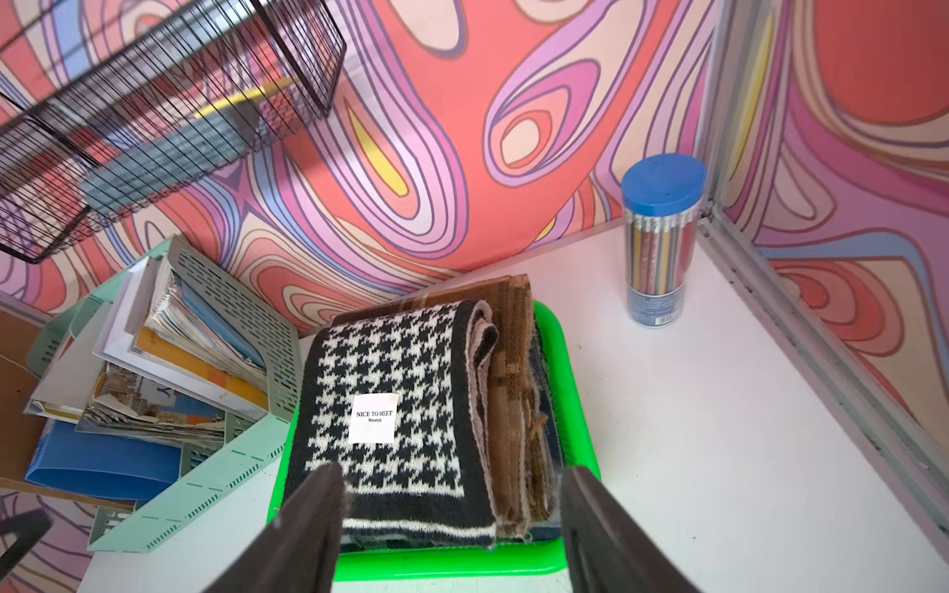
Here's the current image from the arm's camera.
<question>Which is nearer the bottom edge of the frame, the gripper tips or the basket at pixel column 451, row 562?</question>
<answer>the basket at pixel column 451, row 562</answer>
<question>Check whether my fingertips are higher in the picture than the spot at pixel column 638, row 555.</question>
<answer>yes</answer>
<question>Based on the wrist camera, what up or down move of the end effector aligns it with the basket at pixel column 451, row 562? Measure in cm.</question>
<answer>down by 24.5</answer>
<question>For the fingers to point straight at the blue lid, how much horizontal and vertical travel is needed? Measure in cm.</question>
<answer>right by 18.6, then up by 3.5</answer>
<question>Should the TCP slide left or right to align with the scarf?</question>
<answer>left</answer>
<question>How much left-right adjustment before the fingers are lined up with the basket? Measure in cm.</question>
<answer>left by 1.0</answer>
